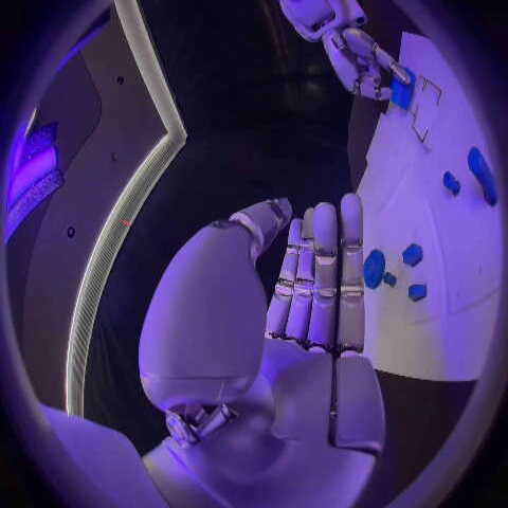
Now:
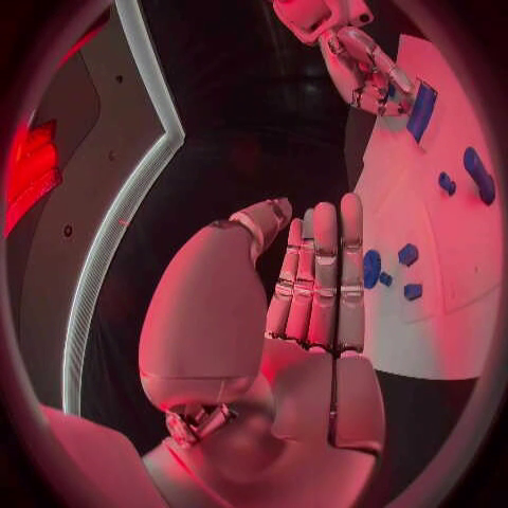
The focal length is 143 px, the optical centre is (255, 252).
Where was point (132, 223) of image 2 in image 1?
[135, 224]
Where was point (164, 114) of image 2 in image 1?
[166, 115]
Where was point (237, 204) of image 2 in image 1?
[238, 204]
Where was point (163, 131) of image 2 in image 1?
[165, 131]
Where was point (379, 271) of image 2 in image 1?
[383, 271]
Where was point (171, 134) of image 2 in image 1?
[173, 134]
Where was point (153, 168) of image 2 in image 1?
[155, 169]
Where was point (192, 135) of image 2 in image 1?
[193, 135]
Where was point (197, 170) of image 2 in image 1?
[199, 170]
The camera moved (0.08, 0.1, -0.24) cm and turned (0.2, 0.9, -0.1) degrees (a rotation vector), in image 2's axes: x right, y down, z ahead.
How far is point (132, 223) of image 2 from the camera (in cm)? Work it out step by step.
Same point in image 1: (135, 224)
Lens distortion: too large to triangulate
Depth ≈ 100.8 cm
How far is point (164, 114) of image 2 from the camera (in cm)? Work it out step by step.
Same point in image 1: (166, 115)
Lens distortion: too large to triangulate
Depth ≈ 107.6 cm
